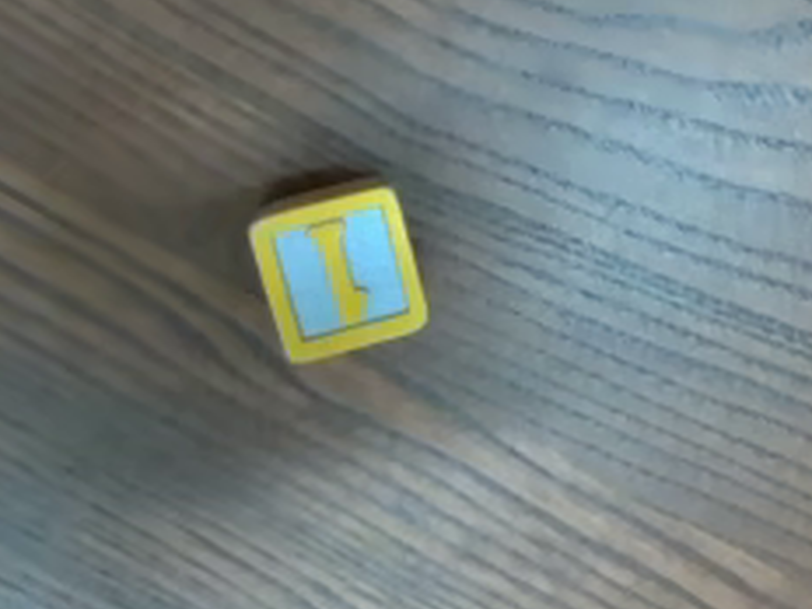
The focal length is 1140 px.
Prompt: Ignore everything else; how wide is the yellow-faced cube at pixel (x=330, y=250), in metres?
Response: 0.030 m

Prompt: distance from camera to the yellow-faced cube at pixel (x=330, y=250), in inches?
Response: About 8.8 in.

